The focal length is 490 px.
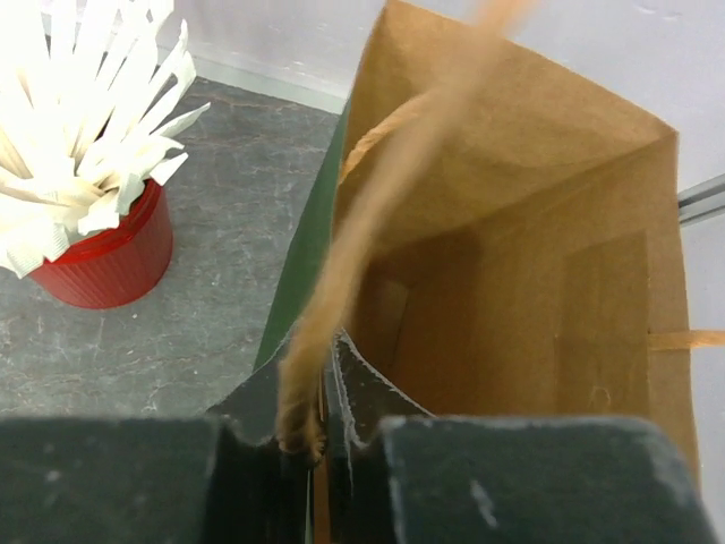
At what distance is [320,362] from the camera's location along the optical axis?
0.348ft

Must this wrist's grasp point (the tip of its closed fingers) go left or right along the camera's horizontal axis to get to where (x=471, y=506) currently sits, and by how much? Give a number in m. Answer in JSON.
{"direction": "right", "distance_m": 0.021}

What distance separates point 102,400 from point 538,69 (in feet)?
1.12

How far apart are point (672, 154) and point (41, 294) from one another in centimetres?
38.9

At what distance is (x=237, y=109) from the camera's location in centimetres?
42.8

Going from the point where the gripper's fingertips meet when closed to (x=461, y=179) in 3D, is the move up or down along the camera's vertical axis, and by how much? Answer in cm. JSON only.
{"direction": "up", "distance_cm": 6.4}

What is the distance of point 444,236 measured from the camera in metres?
0.30

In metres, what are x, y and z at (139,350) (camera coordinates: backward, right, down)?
(-0.355, -0.168, 0.059)

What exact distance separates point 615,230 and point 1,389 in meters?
0.39

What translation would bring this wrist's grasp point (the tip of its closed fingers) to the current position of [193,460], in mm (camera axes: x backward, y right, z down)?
(117, 3, -5)

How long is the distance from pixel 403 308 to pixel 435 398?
84 millimetres

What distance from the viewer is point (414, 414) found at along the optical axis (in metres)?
0.08

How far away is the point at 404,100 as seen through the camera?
0.21 metres

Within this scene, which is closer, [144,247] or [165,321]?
[144,247]

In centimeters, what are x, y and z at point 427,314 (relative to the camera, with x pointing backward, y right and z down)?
(-33.5, 4.3, 2.9)

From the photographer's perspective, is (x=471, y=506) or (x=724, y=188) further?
(x=724, y=188)

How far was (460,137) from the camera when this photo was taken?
0.23m

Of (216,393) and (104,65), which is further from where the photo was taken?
(216,393)

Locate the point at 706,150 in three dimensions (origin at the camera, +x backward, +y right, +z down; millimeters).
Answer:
(-501, 332, -118)

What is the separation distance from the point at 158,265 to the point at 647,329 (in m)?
0.29

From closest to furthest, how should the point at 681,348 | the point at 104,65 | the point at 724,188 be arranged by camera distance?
the point at 681,348 < the point at 104,65 < the point at 724,188

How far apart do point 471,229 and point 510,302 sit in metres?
0.05

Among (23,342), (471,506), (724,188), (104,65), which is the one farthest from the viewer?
(724,188)

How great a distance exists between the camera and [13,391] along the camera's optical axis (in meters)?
0.32

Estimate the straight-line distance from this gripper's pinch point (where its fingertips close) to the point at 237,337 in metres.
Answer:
0.25

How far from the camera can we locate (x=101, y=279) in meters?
0.28

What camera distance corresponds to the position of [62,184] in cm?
16.8
